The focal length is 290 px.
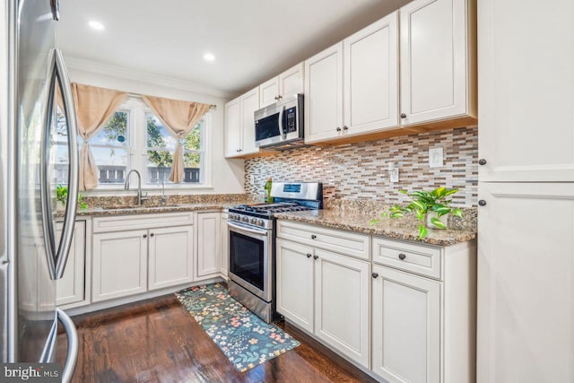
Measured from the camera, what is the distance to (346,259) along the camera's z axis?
1812 mm

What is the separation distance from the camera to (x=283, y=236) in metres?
2.35

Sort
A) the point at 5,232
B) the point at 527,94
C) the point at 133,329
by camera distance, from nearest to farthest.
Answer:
the point at 5,232
the point at 527,94
the point at 133,329

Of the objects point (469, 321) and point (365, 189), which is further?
point (365, 189)

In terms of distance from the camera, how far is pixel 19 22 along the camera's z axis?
527mm

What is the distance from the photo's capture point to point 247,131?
3426mm

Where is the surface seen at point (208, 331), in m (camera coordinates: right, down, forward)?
(-0.62, 1.10, 2.27)

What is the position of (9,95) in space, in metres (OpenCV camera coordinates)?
(-0.48, -0.16, 0.50)

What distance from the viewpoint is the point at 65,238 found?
863mm

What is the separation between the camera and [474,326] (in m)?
1.50

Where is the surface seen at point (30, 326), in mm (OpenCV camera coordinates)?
(-536, 282, 602)

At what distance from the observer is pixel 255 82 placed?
356 cm

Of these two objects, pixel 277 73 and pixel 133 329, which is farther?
pixel 277 73

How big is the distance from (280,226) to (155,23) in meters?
1.88

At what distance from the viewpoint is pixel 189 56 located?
9.26ft

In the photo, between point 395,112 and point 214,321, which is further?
point 214,321

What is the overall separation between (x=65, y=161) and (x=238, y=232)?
2.03m

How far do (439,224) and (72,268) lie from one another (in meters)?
2.88

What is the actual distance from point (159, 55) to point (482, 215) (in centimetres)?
298

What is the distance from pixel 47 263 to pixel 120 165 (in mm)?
2844

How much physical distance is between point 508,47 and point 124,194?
11.5 feet

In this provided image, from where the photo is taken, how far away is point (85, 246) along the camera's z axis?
8.39 feet

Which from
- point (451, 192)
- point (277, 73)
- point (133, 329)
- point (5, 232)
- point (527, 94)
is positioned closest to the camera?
point (5, 232)
